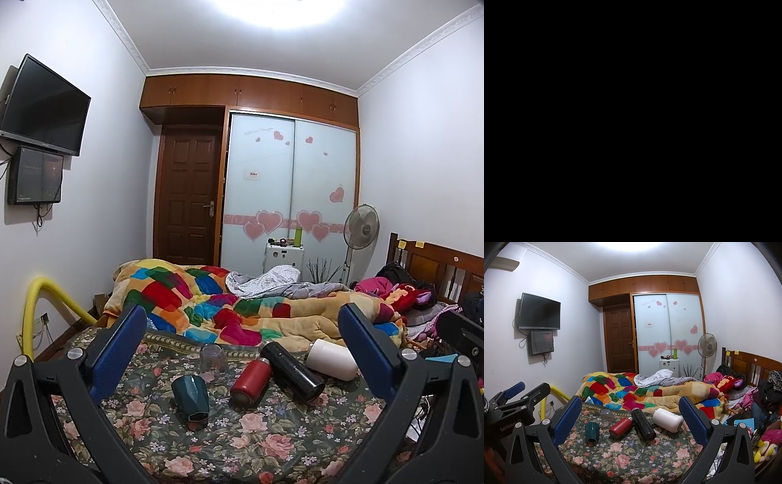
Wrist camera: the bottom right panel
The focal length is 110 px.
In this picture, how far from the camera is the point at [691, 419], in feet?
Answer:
0.3 feet
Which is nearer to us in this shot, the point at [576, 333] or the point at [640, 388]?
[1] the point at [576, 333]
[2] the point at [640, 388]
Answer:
2
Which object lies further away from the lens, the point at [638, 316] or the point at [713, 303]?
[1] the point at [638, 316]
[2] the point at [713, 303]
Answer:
1
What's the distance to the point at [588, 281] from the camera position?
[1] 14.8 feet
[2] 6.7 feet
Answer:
2
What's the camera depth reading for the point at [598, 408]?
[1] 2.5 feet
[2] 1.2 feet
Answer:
1
